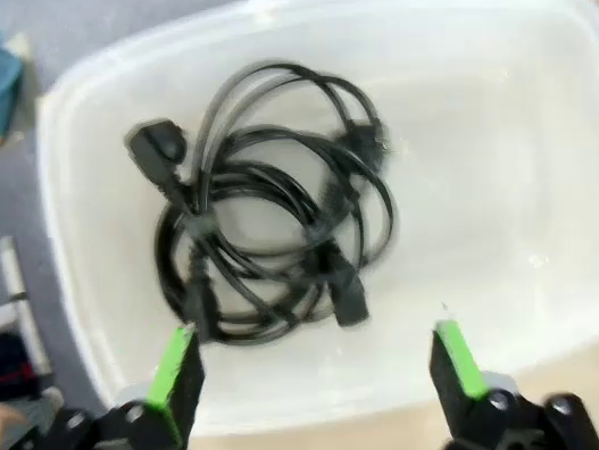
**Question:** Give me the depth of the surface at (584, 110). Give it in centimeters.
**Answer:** 20.9 centimeters

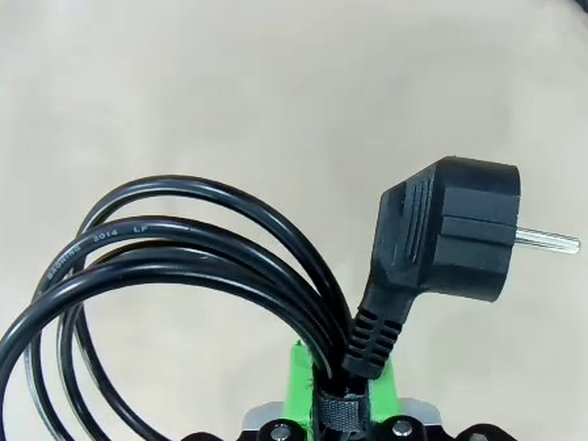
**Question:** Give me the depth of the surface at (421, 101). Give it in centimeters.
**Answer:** 24.3 centimeters

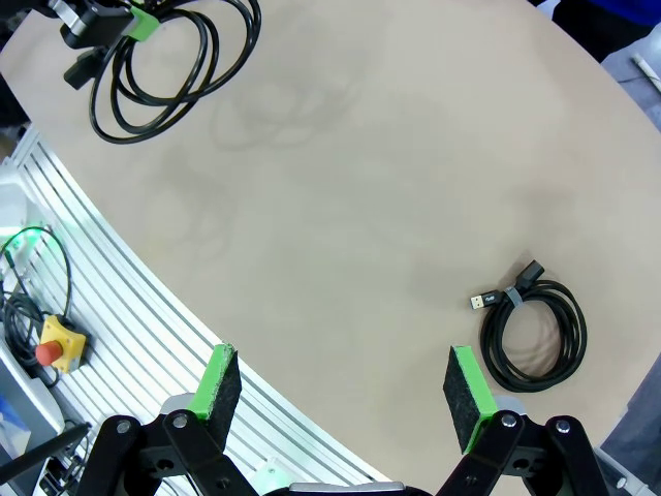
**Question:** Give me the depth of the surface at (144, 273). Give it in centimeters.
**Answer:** 55.6 centimeters

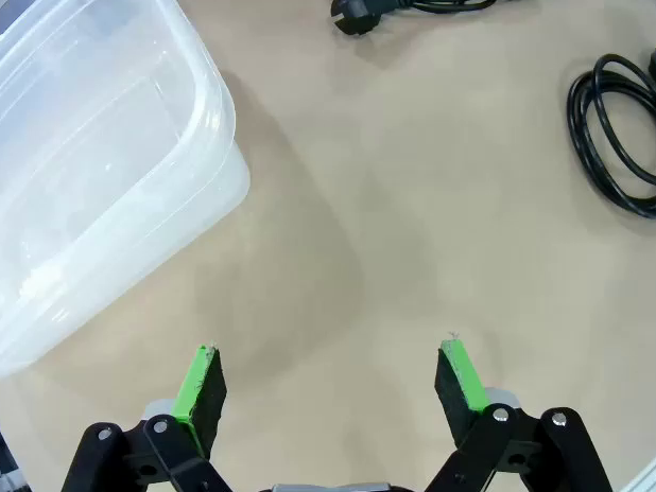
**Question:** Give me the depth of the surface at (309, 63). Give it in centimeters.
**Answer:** 26.6 centimeters

